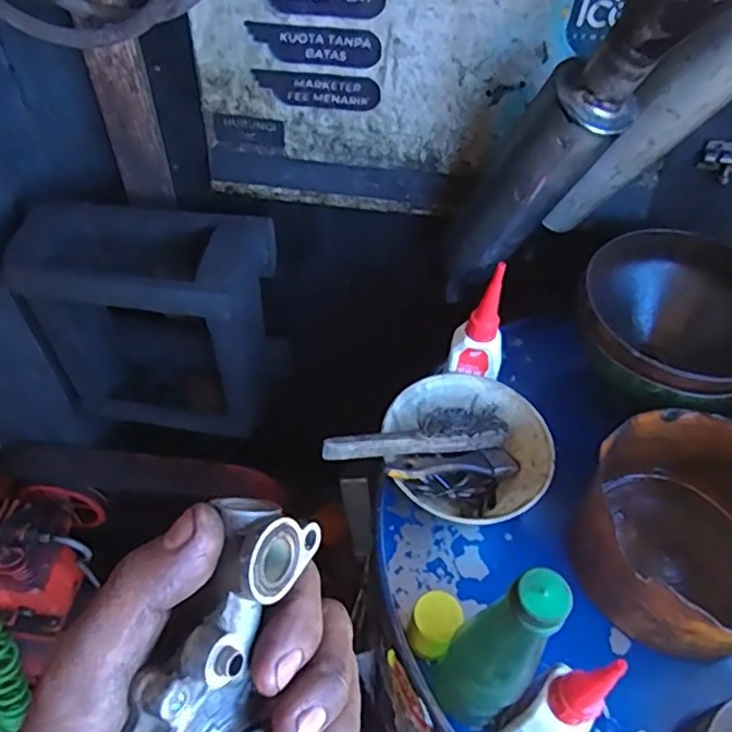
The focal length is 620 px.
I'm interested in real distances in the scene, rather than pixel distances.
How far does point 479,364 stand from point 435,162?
0.237 meters

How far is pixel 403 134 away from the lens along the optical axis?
0.658 meters

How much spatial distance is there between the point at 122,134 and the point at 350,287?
13.29 inches

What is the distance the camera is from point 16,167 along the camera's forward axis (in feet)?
2.369

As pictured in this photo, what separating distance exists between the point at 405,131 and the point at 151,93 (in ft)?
0.897

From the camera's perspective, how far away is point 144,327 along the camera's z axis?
84.8cm

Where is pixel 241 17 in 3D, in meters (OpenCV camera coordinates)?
(-0.119, -0.331, 0.589)

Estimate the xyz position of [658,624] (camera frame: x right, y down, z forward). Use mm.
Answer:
(228, 202, 483)

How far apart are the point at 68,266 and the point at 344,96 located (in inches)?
13.36

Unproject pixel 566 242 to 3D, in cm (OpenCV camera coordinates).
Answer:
(23.5, -14.5, 72.4)

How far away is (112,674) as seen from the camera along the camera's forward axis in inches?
7.04

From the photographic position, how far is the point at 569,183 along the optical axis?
0.549 meters

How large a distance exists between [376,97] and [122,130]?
29.4 cm

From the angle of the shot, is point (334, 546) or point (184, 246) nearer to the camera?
point (184, 246)

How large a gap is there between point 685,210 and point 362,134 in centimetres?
36.1

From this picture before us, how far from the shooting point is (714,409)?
54.8 centimetres

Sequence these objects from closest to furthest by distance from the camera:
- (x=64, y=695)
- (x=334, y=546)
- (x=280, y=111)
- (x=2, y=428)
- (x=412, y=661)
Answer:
(x=64, y=695), (x=412, y=661), (x=280, y=111), (x=2, y=428), (x=334, y=546)

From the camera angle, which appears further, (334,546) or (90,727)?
(334,546)

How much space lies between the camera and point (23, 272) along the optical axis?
0.643 m

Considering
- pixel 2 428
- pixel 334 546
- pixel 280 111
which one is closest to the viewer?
pixel 280 111

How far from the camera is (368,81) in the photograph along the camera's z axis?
24.29 inches

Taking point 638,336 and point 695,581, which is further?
point 638,336

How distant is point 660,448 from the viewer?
586 millimetres
